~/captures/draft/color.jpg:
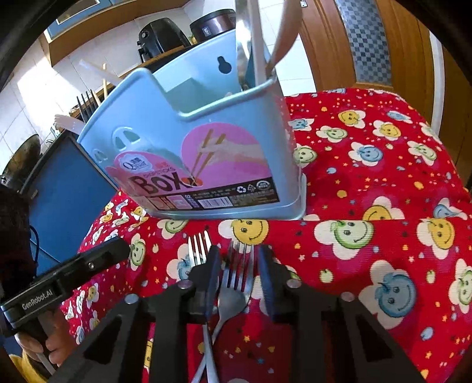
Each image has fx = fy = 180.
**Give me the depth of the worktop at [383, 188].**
4.4 inches from the camera.

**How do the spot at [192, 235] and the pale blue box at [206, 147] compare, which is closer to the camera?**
The pale blue box at [206, 147] is the nearer one.

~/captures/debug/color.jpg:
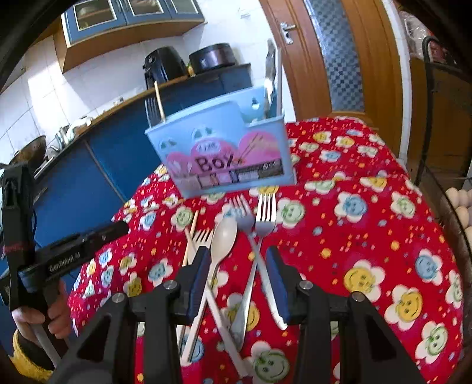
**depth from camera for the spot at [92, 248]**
Depth: 4.8 inches.

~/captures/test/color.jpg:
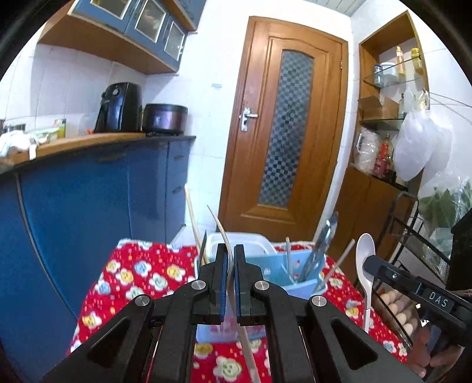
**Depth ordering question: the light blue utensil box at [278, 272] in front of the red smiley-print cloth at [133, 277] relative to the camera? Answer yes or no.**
Yes.

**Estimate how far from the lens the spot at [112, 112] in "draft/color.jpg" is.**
The depth is 3.2 inches.

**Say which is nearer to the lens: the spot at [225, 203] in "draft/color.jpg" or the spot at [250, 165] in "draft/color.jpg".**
Pretty sure it's the spot at [250, 165] in "draft/color.jpg".

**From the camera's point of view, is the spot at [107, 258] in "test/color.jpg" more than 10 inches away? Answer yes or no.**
Yes.

